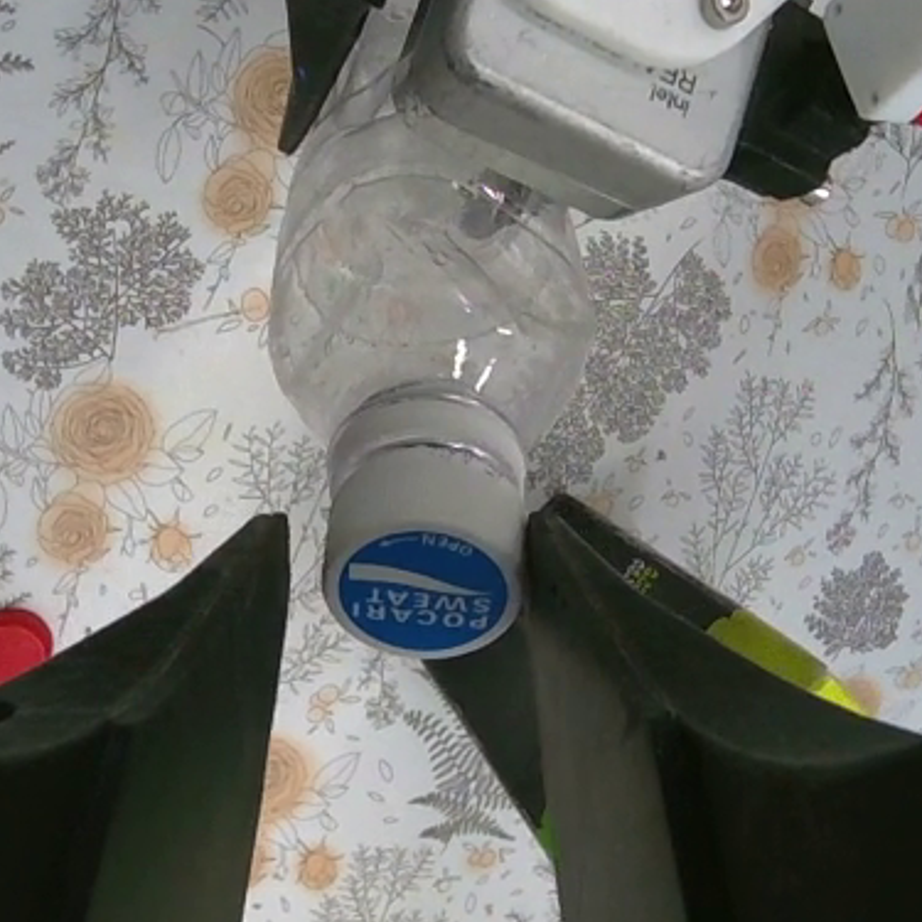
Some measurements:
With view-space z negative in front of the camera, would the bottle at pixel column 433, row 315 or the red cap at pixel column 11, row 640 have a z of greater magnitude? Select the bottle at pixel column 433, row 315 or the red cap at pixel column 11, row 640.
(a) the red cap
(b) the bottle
a
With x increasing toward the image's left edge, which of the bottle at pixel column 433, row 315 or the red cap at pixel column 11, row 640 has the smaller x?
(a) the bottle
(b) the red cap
a
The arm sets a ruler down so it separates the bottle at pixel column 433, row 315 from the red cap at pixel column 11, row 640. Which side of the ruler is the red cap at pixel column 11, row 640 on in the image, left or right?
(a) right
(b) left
b
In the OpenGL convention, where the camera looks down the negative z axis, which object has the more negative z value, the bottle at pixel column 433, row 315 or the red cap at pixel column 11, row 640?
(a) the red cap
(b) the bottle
a
